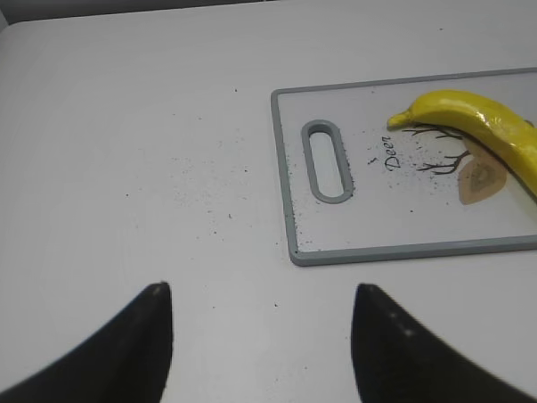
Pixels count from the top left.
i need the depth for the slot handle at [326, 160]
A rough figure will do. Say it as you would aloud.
Forty-four centimetres.
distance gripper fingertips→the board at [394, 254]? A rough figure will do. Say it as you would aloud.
Twenty-eight centimetres.
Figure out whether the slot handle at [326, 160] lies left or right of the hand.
Right.
